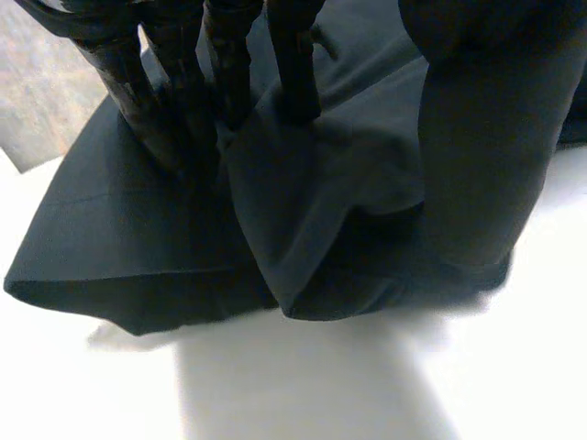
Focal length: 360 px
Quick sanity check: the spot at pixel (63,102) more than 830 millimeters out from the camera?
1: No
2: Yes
1
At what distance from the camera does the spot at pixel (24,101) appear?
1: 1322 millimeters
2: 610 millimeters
2
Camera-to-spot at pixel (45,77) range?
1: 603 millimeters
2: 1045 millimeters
1
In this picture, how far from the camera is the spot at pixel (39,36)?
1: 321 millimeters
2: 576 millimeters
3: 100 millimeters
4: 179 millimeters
2
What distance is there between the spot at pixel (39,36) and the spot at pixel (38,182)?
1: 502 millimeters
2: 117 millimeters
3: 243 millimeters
3
